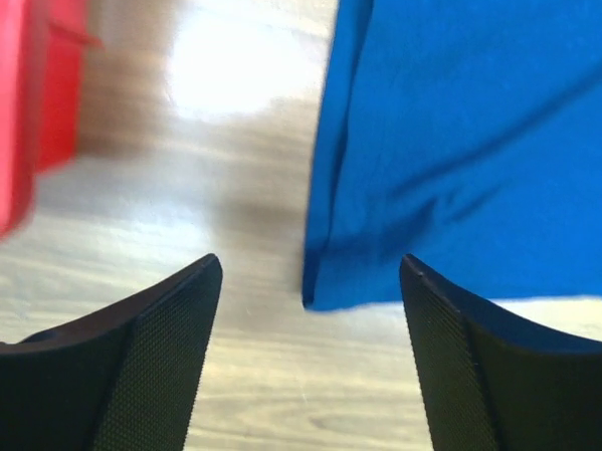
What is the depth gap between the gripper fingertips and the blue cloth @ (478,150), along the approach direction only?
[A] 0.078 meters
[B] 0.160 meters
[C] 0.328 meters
[A] 0.078 meters
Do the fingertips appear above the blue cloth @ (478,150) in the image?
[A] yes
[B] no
[B] no
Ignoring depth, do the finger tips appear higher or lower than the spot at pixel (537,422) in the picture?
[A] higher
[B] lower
[A] higher
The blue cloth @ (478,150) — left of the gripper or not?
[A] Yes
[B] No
[B] No
